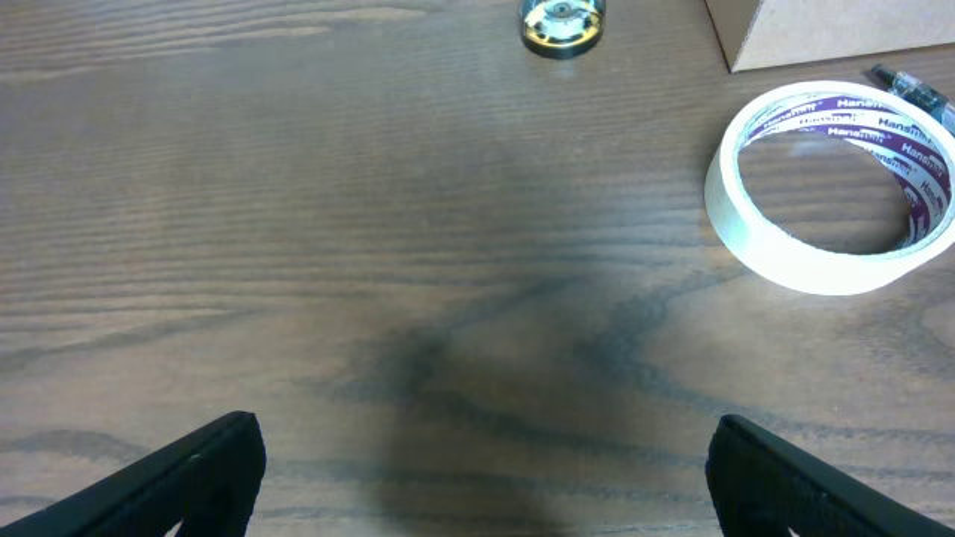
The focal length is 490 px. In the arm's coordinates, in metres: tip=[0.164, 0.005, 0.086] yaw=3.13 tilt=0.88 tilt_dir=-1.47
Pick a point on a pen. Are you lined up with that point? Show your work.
Pen: pixel (913, 88)
Spot straight below the gripper: (512, 462)
Gap right in the picture ≈ 0.187 m
Gap up in the picture ≈ 0.156 m
Picture right, in the arm's axes = (cos(yaw), sin(yaw)) = (cos(3.13), sin(3.13)) = (-1.000, 0.012)
Picture up, in the arm's axes = (-sin(yaw), cos(yaw)) = (-0.012, -1.000)
Move = gap right × picture right + gap up × picture up = 0.187 × (-1.000, 0.012) + 0.156 × (-0.012, -1.000) = (-0.189, -0.154) m
Target = tip + move = (0.164, 0.005) + (-0.189, -0.154) = (-0.025, -0.149) m
Length of the move = √((-0.189)² + (-0.154)²) = 0.244 m
Lined up (within 0.02 m)? 0.244 ≥ 0.02, so no
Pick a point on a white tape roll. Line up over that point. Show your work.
White tape roll: pixel (846, 111)
Spot straight below the gripper: (512, 462)
Gap right in the picture ≈ 0.150 m
Gap up in the picture ≈ 0.140 m
Picture right, in the arm's axes = (cos(yaw), sin(yaw)) = (cos(3.13), sin(3.13)) = (-1.000, 0.012)
Picture up, in the arm's axes = (-sin(yaw), cos(yaw)) = (-0.012, -1.000)
Move = gap right × picture right + gap up × picture up = 0.150 × (-1.000, 0.012) + 0.140 × (-0.012, -1.000) = (-0.152, -0.138) m
Target = tip + move = (0.164, 0.005) + (-0.152, -0.138) = (0.012, -0.133) m
Length of the move = √((-0.152)² + (-0.138)²) = 0.205 m
Lined up before the move (within 0.02 m)? 0.205 ≥ 0.02, so no
